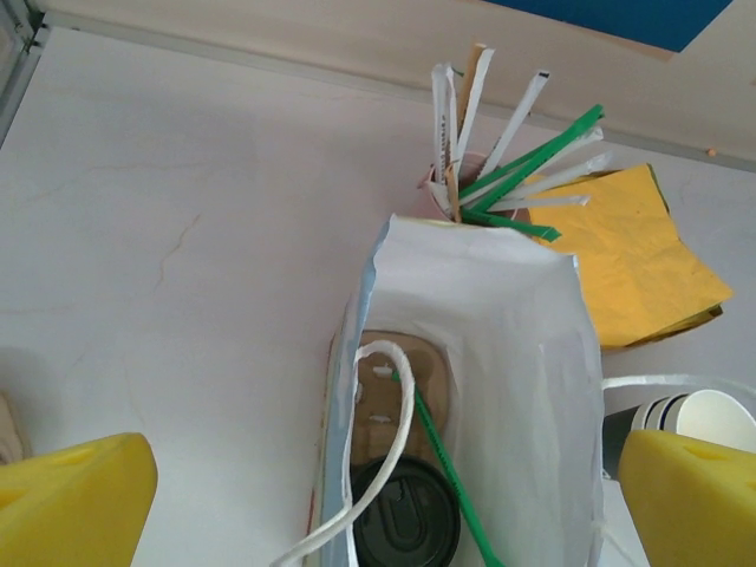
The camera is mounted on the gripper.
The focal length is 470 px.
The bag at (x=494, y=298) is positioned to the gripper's right.
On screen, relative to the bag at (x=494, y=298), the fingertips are lower.
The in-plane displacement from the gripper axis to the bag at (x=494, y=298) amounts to 3.1 inches to the right and 3.2 inches down.
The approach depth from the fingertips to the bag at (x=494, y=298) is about 8.8 inches.
